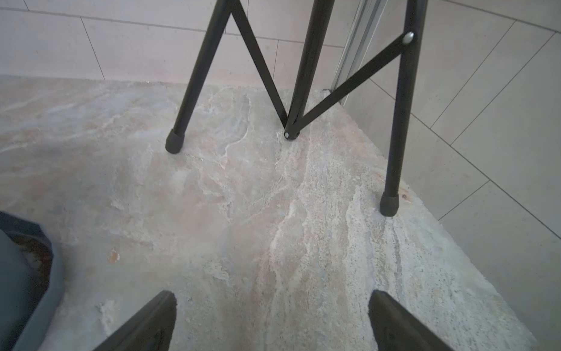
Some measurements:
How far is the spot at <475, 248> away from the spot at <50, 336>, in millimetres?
419 millimetres.
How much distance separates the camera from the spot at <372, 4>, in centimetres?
37.1 centimetres.
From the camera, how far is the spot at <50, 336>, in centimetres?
11.7 centimetres.
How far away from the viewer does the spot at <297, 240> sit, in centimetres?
19.8 centimetres.
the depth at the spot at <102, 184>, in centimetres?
19.9 centimetres.
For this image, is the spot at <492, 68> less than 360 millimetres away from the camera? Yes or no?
Yes.
